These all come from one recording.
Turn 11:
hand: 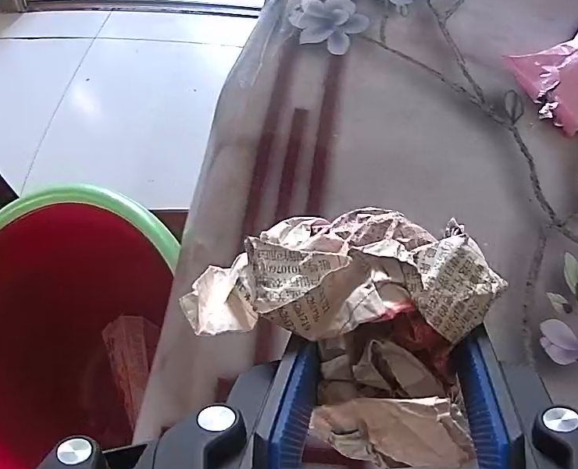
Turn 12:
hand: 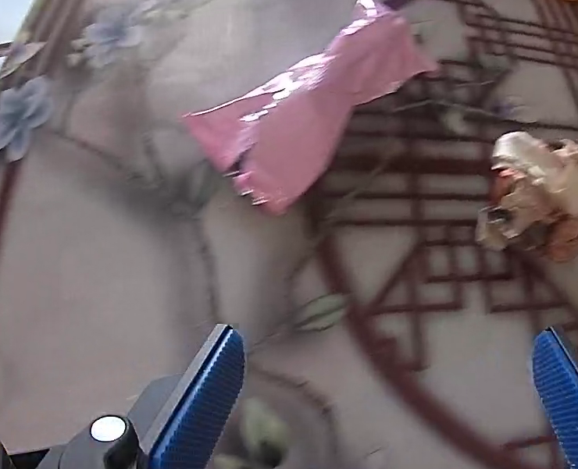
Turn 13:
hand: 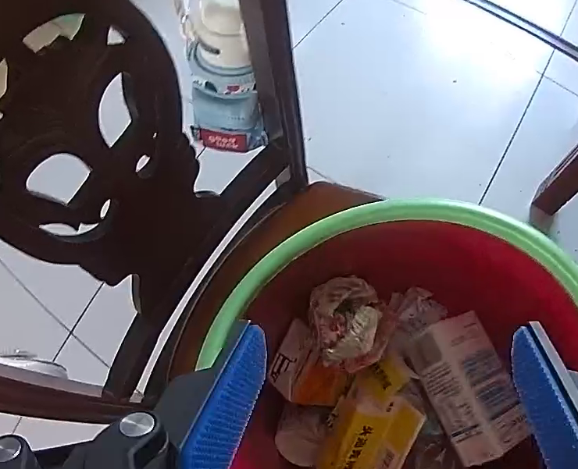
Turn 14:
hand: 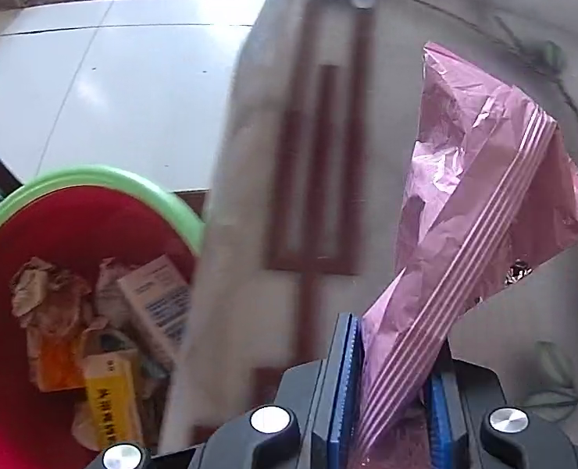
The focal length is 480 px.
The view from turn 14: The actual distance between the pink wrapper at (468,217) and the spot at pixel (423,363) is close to 0.032 m.
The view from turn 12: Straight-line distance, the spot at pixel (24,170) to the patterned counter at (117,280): 0.101 m.
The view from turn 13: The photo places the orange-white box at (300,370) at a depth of 0.345 m.
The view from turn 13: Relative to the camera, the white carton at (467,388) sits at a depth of 0.312 m.
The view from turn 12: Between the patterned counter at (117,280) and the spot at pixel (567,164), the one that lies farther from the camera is the patterned counter at (117,280).
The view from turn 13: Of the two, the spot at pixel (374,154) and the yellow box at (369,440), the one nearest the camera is the yellow box at (369,440).
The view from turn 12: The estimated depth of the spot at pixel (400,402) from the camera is 0.215 m.
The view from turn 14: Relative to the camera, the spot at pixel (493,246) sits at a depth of 0.093 m.
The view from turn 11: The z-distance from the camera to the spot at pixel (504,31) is 0.343 m.
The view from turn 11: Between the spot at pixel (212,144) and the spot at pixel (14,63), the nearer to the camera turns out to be the spot at pixel (212,144).
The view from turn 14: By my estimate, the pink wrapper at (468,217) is 0.095 m from the camera.
